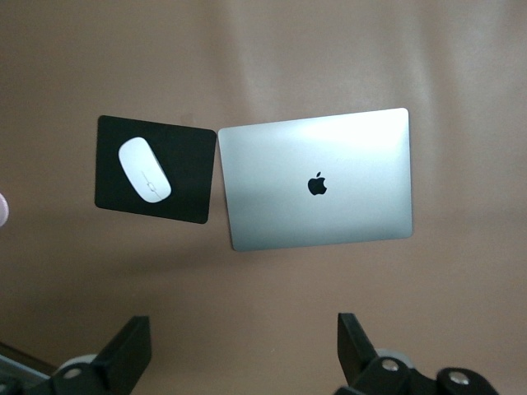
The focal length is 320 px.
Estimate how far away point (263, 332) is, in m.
0.585
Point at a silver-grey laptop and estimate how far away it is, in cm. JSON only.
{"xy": [324, 180], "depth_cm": 52.2}
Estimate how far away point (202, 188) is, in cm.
54.5
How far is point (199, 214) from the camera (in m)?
0.553
